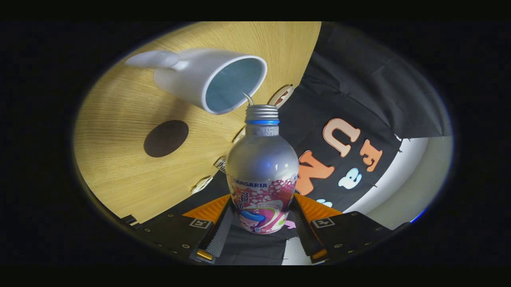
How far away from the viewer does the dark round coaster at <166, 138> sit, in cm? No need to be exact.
roughly 21 cm
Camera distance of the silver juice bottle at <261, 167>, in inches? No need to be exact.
roughly 4 in
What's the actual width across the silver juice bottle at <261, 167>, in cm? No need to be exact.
roughly 6 cm
